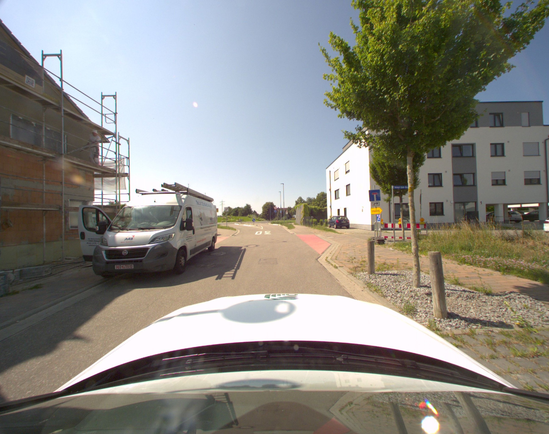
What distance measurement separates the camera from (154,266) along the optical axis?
16.5 feet

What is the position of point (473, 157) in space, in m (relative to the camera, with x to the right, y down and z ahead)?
(19.25, -5.64, 20.31)

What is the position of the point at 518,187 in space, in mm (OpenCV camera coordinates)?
(23750, -2782, 20329)

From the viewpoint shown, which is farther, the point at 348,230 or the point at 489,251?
the point at 348,230

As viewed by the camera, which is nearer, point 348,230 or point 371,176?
point 371,176

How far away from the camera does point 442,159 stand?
2021cm

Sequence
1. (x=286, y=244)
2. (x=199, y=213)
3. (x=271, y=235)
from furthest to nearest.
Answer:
(x=271, y=235) > (x=286, y=244) > (x=199, y=213)

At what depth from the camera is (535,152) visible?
2050 cm

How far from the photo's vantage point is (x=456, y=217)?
66.1 ft

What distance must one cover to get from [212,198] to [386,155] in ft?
27.9

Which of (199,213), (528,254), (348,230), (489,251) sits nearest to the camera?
(528,254)

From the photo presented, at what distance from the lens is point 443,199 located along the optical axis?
2014 centimetres

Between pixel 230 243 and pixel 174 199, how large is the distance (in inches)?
254

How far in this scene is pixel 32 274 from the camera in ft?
19.2

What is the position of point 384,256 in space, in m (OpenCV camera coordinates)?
(3.77, 1.43, 7.28)

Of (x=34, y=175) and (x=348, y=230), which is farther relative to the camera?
(x=348, y=230)

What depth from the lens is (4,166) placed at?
712 centimetres

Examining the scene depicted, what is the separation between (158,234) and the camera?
528cm

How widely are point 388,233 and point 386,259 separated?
430 inches

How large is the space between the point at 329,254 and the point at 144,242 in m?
6.34

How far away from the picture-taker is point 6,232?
7112mm

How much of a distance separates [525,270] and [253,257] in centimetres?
714

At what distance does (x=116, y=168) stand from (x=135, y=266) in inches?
376
